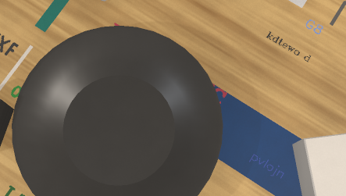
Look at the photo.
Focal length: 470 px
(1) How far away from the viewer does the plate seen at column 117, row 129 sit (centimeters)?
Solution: The distance between the lens and the plate seen at column 117, row 129 is 33.1 cm.
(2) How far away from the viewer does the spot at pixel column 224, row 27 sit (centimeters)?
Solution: The distance between the lens and the spot at pixel column 224, row 27 is 35.7 cm.
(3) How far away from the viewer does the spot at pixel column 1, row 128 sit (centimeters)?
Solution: The distance between the lens and the spot at pixel column 1, row 128 is 32.1 cm.
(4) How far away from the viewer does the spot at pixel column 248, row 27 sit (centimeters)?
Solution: The distance between the lens and the spot at pixel column 248, row 27 is 35.8 cm.
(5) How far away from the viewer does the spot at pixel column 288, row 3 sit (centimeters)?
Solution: The distance between the lens and the spot at pixel column 288, row 3 is 36.4 cm.
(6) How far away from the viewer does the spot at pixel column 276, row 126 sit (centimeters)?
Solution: The distance between the lens and the spot at pixel column 276, row 126 is 34.0 cm.
